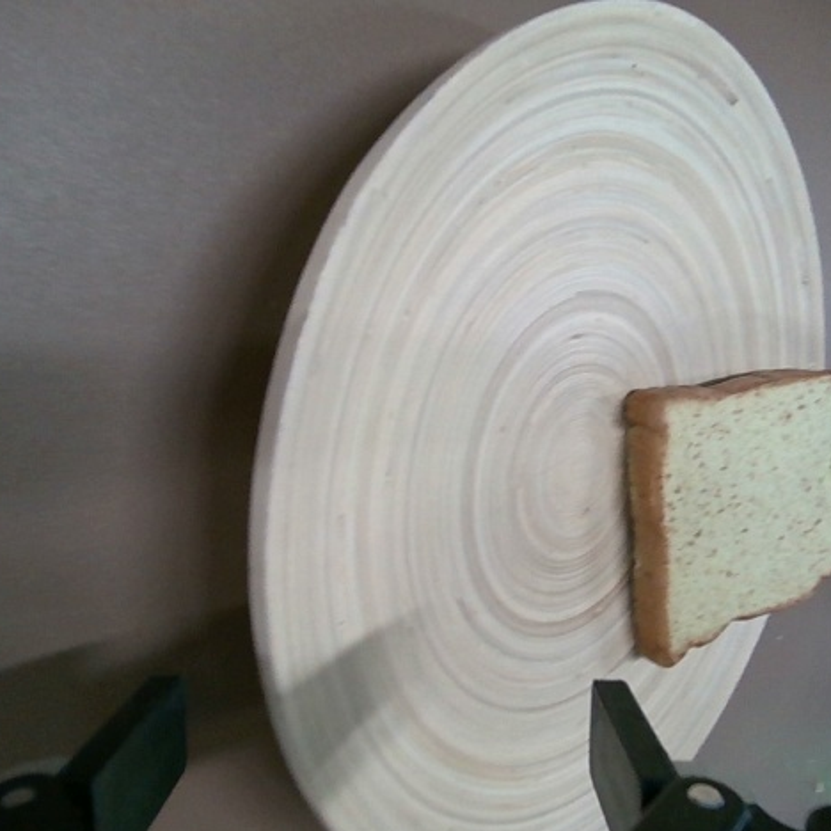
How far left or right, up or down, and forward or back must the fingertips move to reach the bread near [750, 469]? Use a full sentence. My fingers reach the bread near [750, 469] once I move 0.144 m to the right, 0.036 m up and 0.129 m forward.
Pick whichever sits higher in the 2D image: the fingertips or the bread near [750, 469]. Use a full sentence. In the 2D image, the bread near [750, 469] appears higher than the fingertips.
